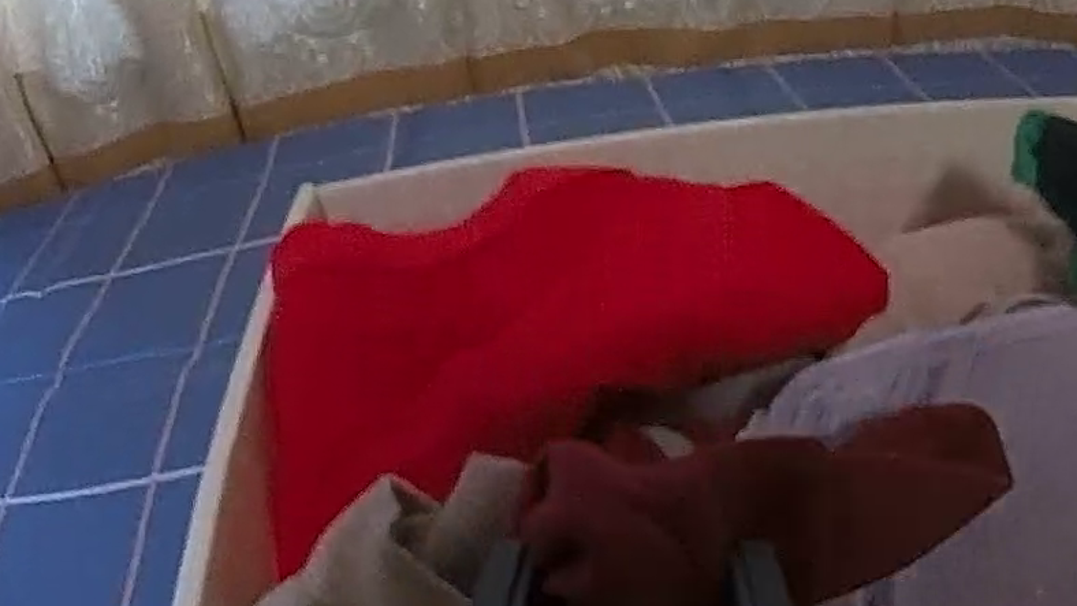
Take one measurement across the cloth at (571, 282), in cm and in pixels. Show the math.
Actual span ≈ 16.6 cm
Edges: (271, 408), (787, 192)
Span in pixels = √((787 - 271)² + (408 - 192)²) = 559 px
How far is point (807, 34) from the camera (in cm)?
56.6
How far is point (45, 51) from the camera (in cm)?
47.5
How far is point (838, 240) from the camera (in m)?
0.234
